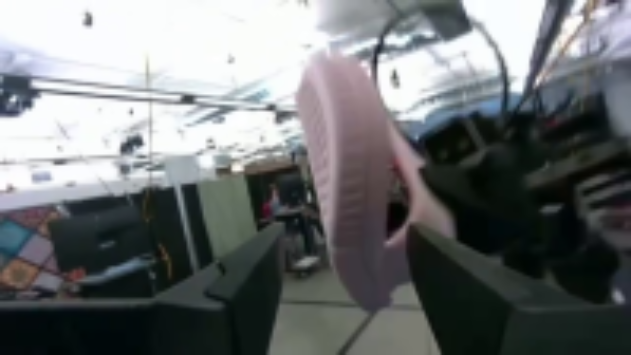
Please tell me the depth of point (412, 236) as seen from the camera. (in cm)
9.9 centimetres
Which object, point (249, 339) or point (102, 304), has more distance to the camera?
point (249, 339)
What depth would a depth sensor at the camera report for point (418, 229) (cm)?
9.8 centimetres
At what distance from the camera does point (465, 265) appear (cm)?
7.3 centimetres
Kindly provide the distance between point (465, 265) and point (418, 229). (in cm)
2.6 centimetres
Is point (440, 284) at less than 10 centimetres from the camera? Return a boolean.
true
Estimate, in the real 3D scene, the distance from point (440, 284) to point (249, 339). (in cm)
4.9 centimetres
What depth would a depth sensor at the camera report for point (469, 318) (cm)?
6.9 centimetres
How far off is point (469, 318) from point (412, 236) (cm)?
3.2 centimetres
